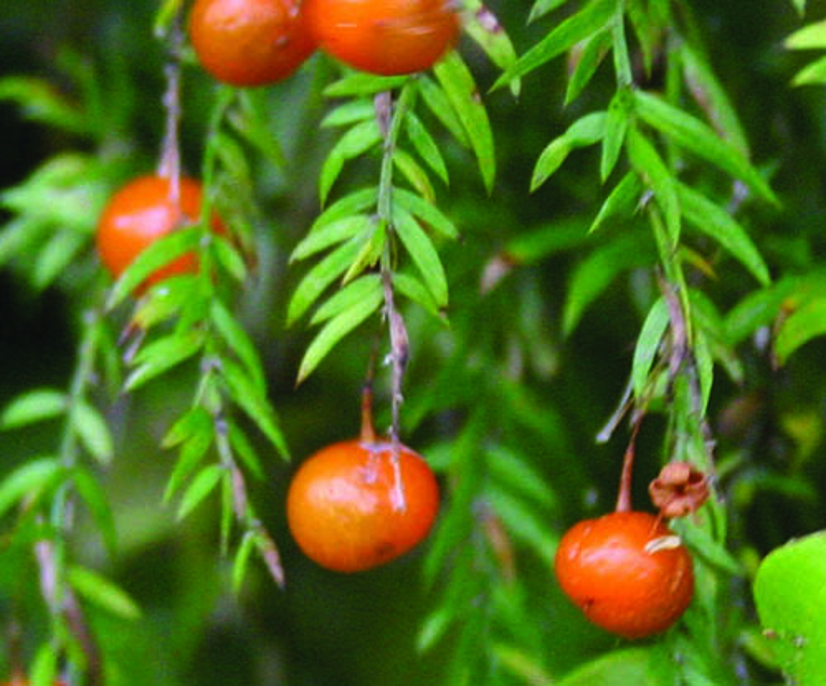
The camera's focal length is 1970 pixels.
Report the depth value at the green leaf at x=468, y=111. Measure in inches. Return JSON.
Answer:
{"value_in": 5.8}
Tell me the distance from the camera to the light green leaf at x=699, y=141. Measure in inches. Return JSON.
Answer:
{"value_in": 6.0}
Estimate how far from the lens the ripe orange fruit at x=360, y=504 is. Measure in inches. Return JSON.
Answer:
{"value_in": 5.7}
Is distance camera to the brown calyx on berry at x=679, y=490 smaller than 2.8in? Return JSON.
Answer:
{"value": false}
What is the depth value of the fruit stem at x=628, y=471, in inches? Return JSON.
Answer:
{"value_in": 5.5}
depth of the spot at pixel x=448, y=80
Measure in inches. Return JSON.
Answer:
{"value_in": 5.8}
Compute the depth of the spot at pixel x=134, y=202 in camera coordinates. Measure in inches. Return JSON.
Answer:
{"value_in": 7.2}
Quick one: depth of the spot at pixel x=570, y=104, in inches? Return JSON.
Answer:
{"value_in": 7.6}
